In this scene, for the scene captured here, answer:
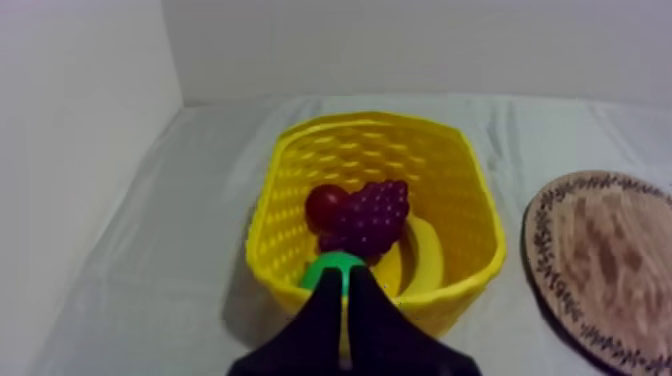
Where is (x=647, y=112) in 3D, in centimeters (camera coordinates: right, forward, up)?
(66.6, 61.4, 16.9)

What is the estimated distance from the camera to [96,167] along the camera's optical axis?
1.523 ft

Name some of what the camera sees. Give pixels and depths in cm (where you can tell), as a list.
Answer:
- round wooden board (607, 262): 35.7 cm
- yellow basket (471, 200): 33.2 cm
- green pear (334, 260)
- pale wall (70, 150): 40.5 cm
- banana (419, 262): 33.8 cm
- small red fruit (325, 203): 40.5 cm

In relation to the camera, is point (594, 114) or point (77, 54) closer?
point (77, 54)

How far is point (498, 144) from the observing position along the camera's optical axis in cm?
55.4

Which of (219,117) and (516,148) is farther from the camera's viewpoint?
(219,117)

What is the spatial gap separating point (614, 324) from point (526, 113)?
429 mm

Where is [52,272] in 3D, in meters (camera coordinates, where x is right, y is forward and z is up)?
(-0.337, 0.363, -0.097)

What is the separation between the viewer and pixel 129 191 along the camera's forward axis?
0.534 m

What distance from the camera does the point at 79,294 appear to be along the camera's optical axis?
38.5cm

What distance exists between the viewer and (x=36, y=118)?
339 mm

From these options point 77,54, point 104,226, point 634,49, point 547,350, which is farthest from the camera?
point 634,49

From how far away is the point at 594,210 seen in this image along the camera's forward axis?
42.2cm

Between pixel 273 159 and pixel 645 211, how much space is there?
1.621 feet

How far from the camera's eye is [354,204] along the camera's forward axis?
380 millimetres

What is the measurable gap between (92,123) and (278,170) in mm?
301

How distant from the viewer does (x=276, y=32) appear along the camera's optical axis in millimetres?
644

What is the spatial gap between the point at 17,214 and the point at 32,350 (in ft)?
0.499
